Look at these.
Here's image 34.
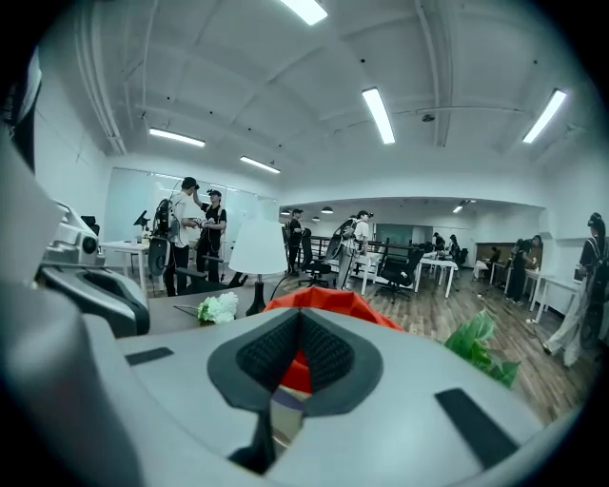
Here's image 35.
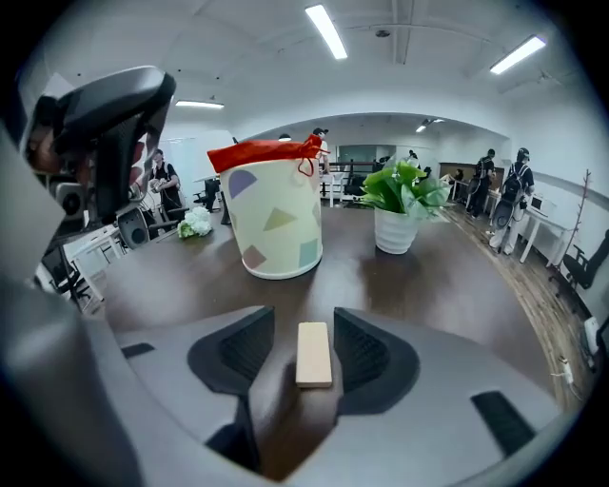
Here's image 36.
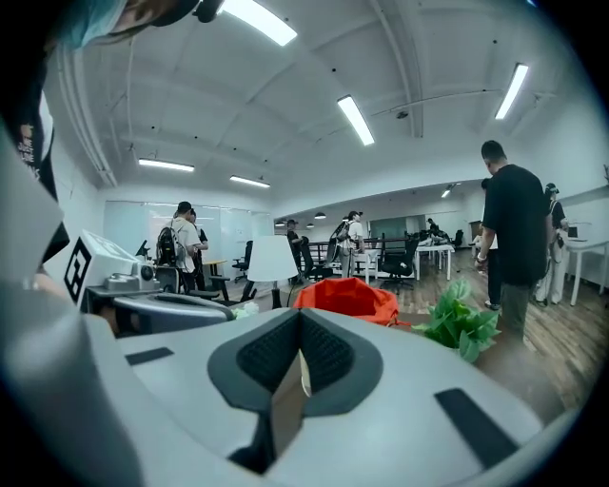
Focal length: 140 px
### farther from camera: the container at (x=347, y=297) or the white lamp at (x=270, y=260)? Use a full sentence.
Comparing the container at (x=347, y=297) with the white lamp at (x=270, y=260), the object at greater depth is the white lamp.

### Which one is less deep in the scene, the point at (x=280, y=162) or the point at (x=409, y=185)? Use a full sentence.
Comparing the point at (x=280, y=162) and the point at (x=409, y=185), the smaller distance from the camera belongs to the point at (x=409, y=185).

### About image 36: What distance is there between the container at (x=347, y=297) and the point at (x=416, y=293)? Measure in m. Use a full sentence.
The Euclidean distance from the container at (x=347, y=297) to the point at (x=416, y=293) measures 2.7 meters.

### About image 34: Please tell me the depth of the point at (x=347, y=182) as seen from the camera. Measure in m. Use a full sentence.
Seen from the camera, the point at (x=347, y=182) lies at a depth of 3.9 meters.

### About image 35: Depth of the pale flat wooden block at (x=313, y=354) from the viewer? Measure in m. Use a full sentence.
The depth of the pale flat wooden block at (x=313, y=354) is 0.1 meters.

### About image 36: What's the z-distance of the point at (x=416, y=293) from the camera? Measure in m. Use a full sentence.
The point at (x=416, y=293) appears at a camera distance of 2.1 meters.

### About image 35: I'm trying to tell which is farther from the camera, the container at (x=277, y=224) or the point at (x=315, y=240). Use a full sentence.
As for the container at (x=277, y=224) and the point at (x=315, y=240), the farther away is the point at (x=315, y=240).

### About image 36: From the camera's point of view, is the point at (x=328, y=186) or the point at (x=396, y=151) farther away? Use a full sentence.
Between the point at (x=396, y=151) and the point at (x=328, y=186), the object deeper in the scene is the point at (x=328, y=186).

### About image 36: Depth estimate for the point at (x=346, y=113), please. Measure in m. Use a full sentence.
The distance from the camera to the point at (x=346, y=113) is 1.6 meters.

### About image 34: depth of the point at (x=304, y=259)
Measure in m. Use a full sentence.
The z-distance from the camera to the point at (x=304, y=259) is 2.8 meters.

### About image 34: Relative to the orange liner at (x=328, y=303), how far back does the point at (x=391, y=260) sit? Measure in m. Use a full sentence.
Along the optical axis, the point at (x=391, y=260) is offset behind the orange liner at (x=328, y=303) by 2.4 meters.

